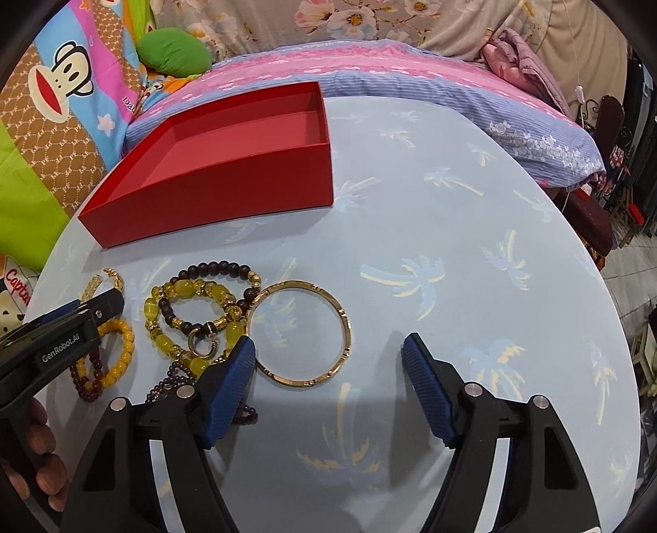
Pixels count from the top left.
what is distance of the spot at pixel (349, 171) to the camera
21.0 cm
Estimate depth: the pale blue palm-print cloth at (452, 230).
16.3 cm
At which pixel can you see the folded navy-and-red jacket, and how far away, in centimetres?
No folded navy-and-red jacket in view, so I can't say.
